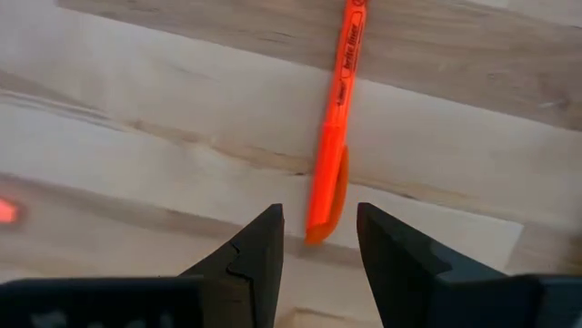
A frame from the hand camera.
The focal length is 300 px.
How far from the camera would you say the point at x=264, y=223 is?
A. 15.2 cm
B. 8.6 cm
B
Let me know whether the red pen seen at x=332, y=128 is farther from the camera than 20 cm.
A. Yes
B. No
B
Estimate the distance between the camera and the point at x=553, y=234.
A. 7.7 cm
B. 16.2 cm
B
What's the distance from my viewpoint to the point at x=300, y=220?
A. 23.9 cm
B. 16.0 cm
B
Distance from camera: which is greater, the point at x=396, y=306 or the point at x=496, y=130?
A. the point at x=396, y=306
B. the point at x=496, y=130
B
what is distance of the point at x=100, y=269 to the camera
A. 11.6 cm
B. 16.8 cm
B
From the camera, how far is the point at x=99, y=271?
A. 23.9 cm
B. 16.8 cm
B
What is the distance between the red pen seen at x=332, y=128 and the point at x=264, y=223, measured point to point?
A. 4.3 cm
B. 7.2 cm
B
